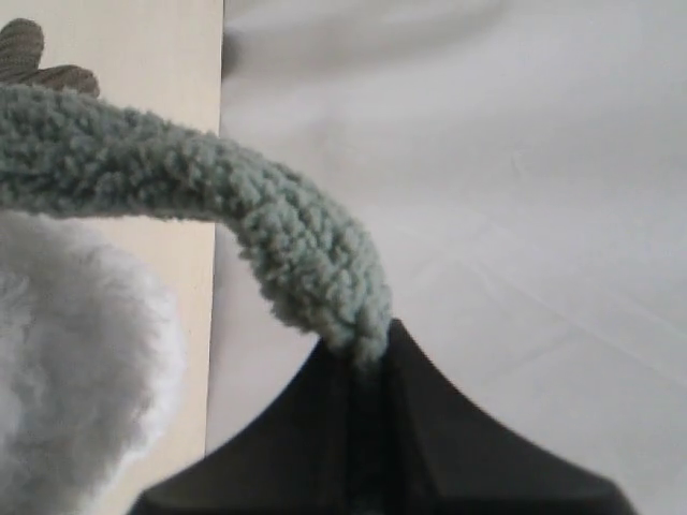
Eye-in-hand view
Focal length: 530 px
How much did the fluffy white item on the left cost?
I can't tell the price of the fluffy white item from the photo.
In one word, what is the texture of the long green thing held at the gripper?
Fuzzy
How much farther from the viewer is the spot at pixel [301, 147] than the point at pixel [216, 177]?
37.4 cm.
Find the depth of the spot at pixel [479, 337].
40.0 cm.
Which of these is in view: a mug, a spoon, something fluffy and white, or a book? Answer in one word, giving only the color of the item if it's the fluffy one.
White
